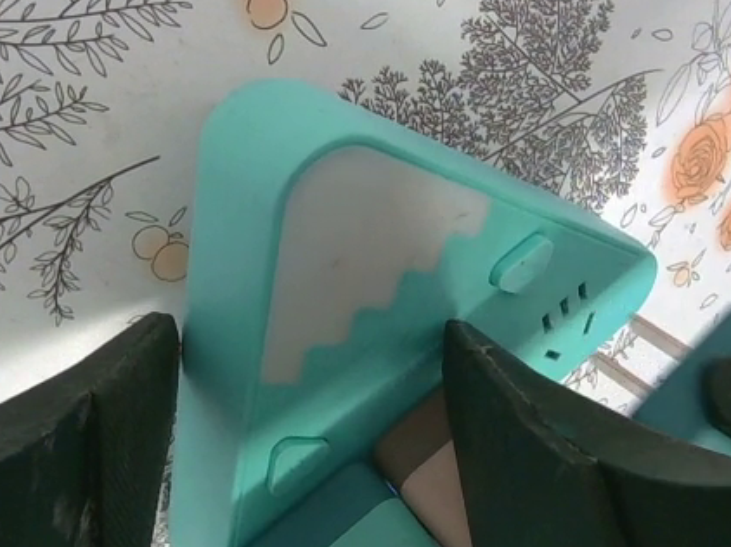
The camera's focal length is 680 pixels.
**Question:** how much distance between gripper fingers and the socket strip seen at 272,193
**Answer:** 0.049 meters

